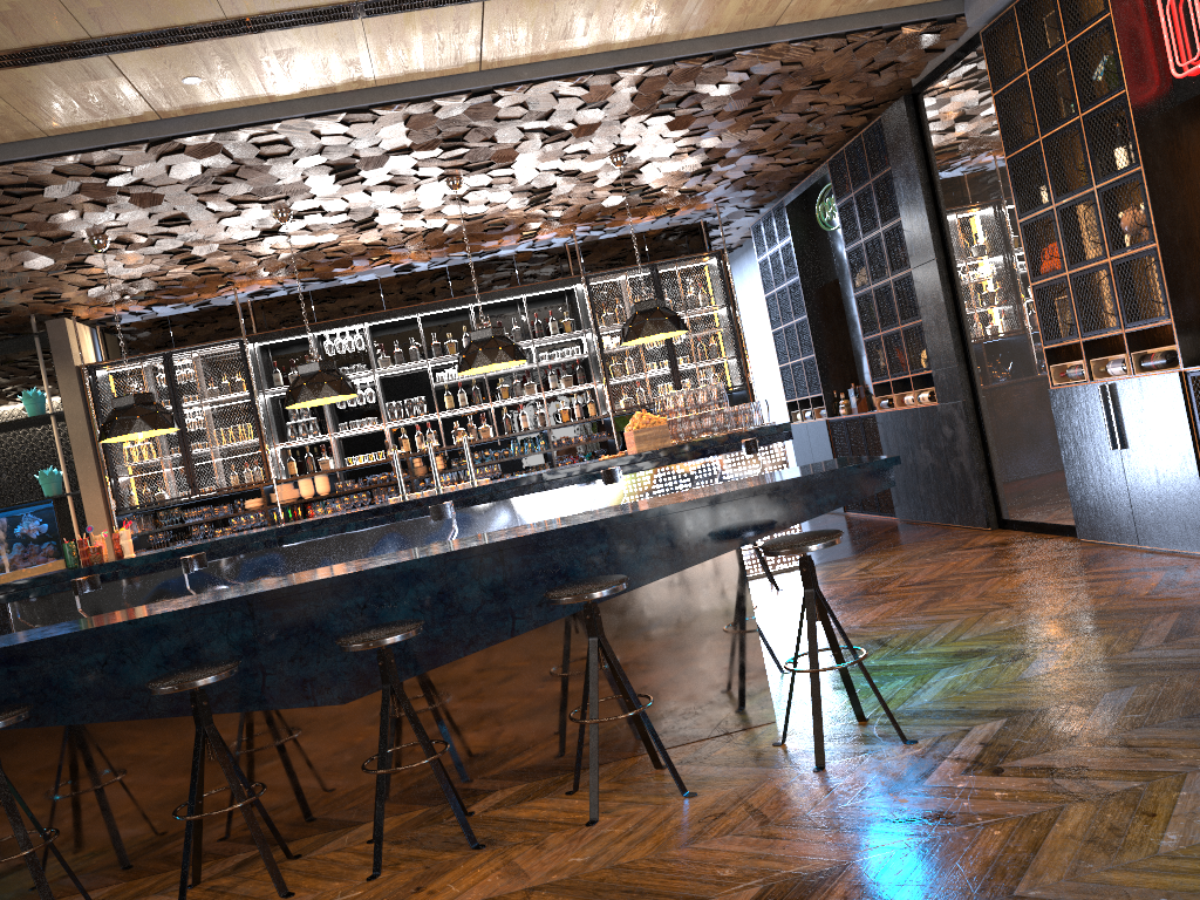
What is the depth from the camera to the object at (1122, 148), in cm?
606.6
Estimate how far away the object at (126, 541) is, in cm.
777.2
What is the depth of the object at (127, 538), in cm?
789.1
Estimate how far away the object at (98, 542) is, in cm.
795.0
